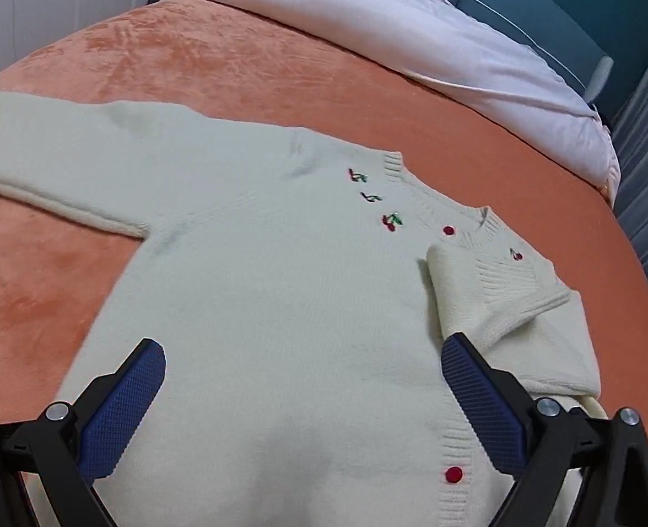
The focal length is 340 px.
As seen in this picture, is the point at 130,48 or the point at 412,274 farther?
the point at 130,48

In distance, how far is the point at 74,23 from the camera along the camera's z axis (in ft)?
2.50

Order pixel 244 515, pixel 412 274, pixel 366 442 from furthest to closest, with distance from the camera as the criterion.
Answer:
1. pixel 412 274
2. pixel 366 442
3. pixel 244 515

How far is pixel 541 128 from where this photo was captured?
0.84 m

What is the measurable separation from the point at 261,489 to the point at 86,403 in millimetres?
125

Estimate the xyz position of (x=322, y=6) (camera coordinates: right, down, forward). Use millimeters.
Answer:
(7, -587, 619)

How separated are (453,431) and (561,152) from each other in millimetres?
1109

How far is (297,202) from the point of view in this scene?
288mm

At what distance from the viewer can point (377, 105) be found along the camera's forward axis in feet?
1.73

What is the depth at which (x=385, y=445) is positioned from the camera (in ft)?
0.63

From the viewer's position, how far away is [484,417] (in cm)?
7.9

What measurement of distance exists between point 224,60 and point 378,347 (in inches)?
17.66

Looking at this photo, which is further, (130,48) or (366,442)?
(130,48)

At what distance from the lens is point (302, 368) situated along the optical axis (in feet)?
0.67

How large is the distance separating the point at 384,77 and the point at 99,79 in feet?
1.88

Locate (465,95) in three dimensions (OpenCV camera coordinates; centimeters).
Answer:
(38.0, -43.0, 75.6)

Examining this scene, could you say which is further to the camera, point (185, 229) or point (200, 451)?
point (185, 229)

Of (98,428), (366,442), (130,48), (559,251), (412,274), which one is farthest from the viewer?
(559,251)

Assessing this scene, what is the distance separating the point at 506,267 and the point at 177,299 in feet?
1.09

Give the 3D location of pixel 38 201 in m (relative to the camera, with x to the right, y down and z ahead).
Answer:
(-0.211, -0.042, 0.182)

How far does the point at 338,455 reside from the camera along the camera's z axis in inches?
7.05

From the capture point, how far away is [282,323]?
0.711 ft

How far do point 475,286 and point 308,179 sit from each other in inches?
7.44
